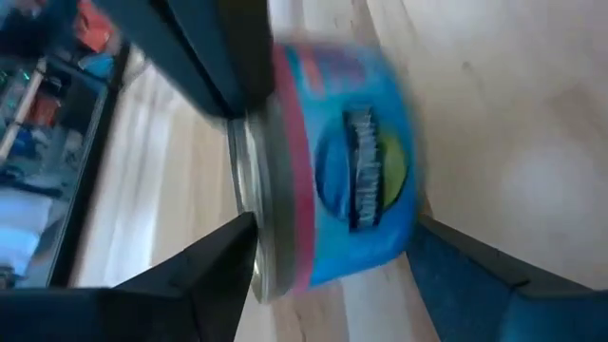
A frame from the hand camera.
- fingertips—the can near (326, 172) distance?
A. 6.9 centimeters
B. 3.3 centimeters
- B.
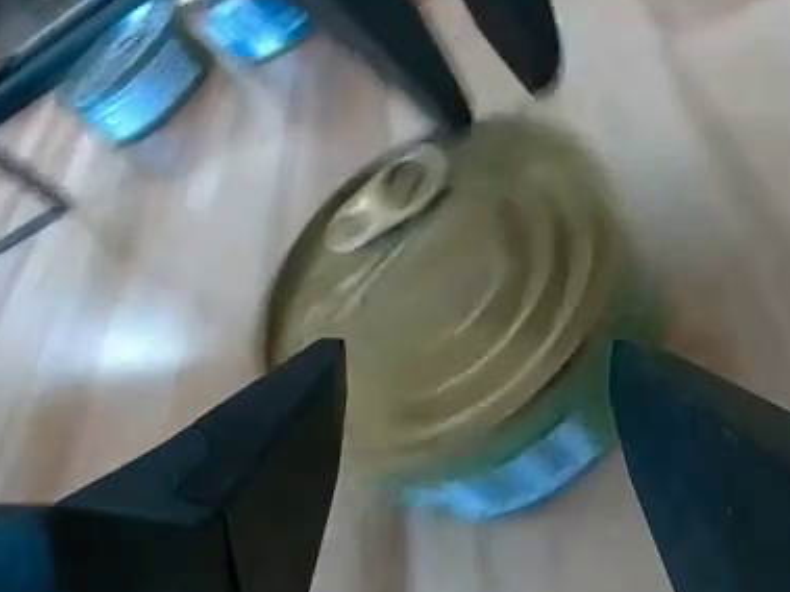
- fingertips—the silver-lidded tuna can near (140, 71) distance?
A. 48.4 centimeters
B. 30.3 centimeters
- B.
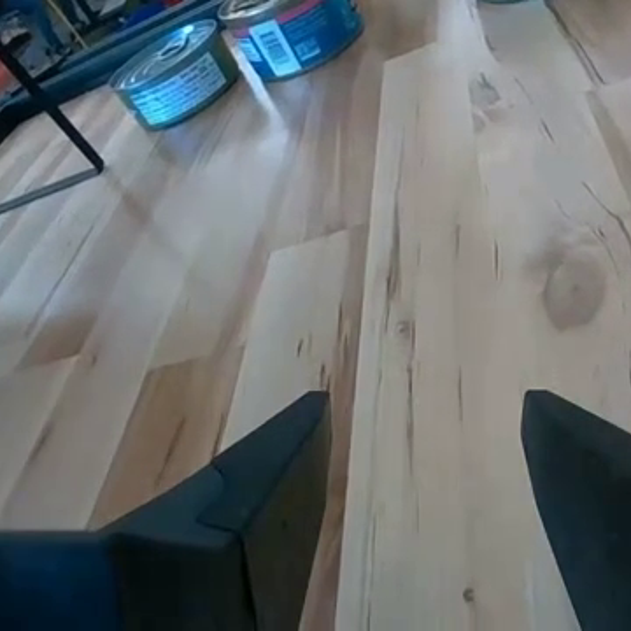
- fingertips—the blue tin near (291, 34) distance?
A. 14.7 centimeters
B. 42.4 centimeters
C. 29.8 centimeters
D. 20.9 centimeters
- C.
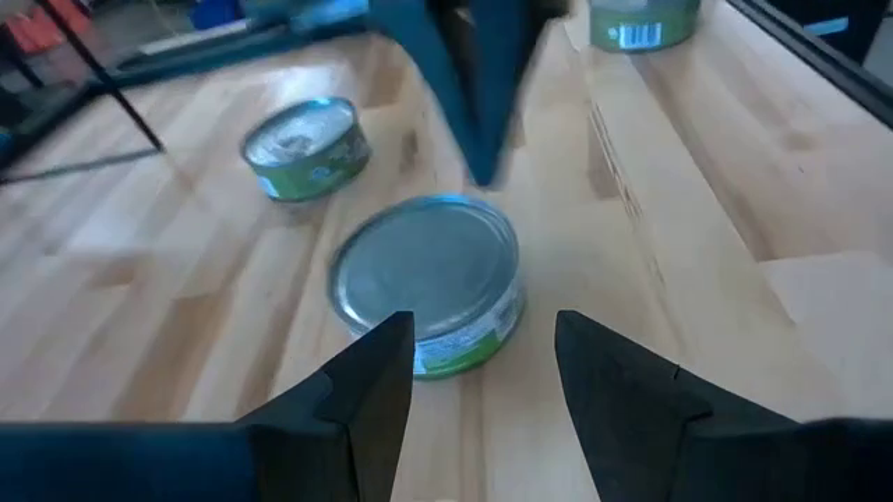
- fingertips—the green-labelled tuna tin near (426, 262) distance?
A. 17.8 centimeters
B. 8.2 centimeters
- B.
